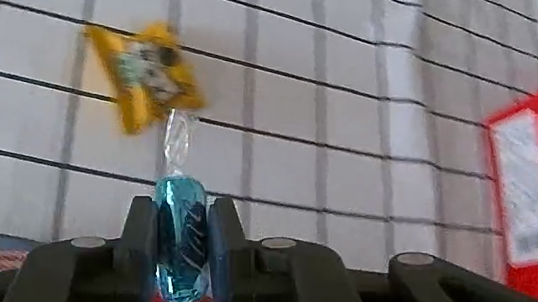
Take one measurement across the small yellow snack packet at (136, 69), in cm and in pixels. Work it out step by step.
Real span ~ 3.9 cm
Edges: (108, 81), (182, 51)
Span in the image = sqrt((182 - 108)**2 + (81 - 51)**2) = 80 px
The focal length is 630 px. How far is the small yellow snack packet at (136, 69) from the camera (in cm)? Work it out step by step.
Distance from the camera = focal length * real span / span in the image = 630 * 3.9 / 80 = 30.7 cm
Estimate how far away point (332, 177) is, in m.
0.338
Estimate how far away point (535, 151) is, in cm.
35.7
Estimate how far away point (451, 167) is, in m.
0.377
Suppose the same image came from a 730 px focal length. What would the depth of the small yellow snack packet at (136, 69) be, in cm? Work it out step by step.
Distance from the camera = focal length * real span / span in the image = 730 * 3.9 / 80 = 35.6 cm
